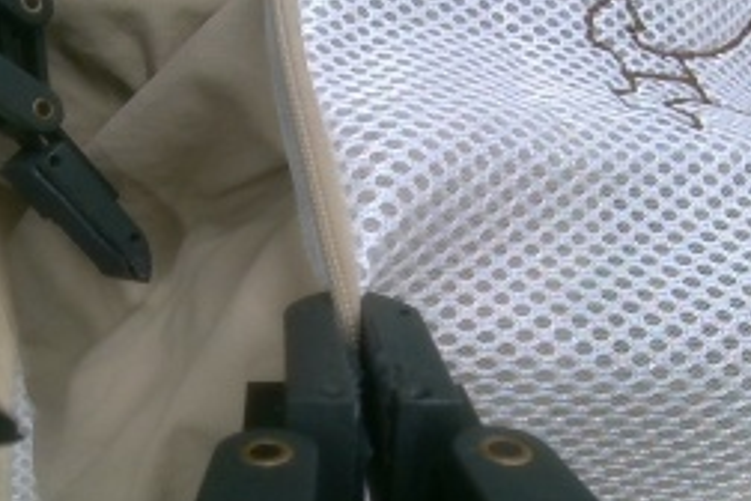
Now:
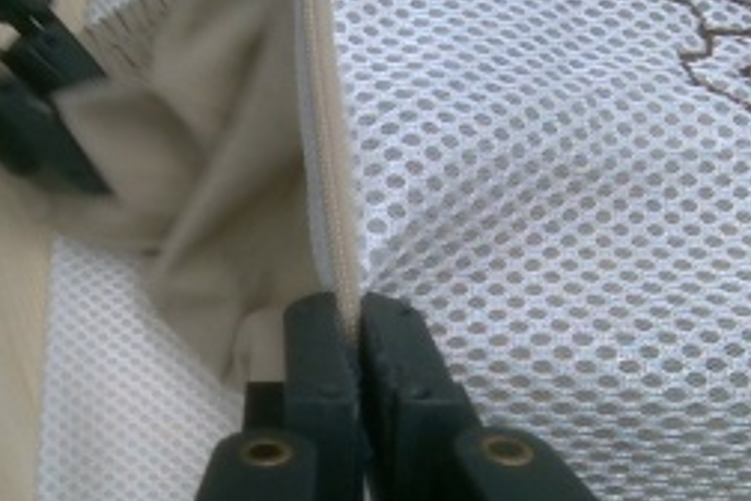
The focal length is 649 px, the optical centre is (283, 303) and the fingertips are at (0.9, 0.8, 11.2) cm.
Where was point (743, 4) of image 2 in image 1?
[654, 52]
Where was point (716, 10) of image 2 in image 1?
[633, 57]
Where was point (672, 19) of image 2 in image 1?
[599, 62]
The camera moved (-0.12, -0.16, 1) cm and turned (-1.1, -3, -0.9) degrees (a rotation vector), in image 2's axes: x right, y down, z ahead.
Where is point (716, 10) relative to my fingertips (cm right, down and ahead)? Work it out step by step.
Same point in image 1: (633, 57)
Lens distortion: small
Corrected for the turn = (633, 57) rotated by (1.1, 3, 0.9) degrees = (685, 41)
Shift in x = 685 - 716 = -31 px
Pixels from centre = 685 - 283 = 402 px
Depth = (focal length · move right - pixels from centre · move ahead) / shift = (649 · (-0.12) - 402 · 1) / (-31) = (-77.88 - 402) / (-31) = -479.88 / (-31) = 15.5 cm
Right of the camera ≈ 10.5 cm
Down from the camera ≈ -7.1 cm
Offset = (right, down, depth) - fingertips = (10.5, -7.1, 15.5) - (0.9, 0.8, 11.2) = (9.6, -7.9, 4.3) cm
Between the fingers? no
